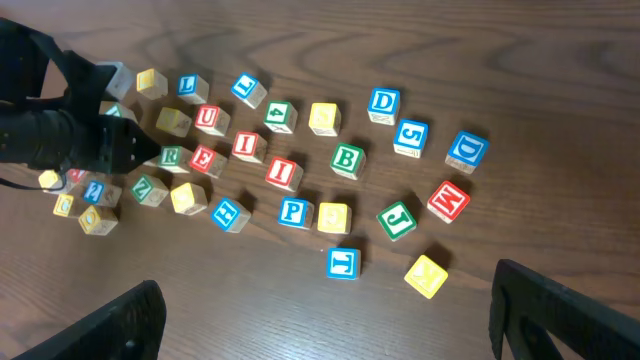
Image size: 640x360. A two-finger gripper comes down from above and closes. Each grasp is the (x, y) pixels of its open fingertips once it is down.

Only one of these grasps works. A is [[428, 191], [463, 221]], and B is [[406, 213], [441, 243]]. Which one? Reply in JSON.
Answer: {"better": "A", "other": "misses"}

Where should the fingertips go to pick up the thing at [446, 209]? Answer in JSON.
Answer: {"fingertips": [[425, 189], [467, 220]]}

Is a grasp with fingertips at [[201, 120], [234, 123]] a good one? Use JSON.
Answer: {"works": true}

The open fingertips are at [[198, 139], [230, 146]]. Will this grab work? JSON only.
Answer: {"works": false, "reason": "slips"}

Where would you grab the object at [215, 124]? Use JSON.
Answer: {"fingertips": [[208, 145], [225, 103]]}

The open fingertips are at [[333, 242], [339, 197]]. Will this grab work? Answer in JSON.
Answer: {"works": true}

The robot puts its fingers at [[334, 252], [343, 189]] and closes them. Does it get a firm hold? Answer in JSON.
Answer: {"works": false, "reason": "blocked"}

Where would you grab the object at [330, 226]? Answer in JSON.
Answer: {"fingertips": [[337, 199], [337, 240]]}

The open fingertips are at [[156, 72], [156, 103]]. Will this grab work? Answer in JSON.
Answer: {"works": true}

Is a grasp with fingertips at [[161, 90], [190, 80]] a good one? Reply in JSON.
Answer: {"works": false, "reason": "finger_hits_object"}

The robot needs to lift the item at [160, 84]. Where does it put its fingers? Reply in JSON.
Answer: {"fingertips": [[138, 99], [176, 89]]}

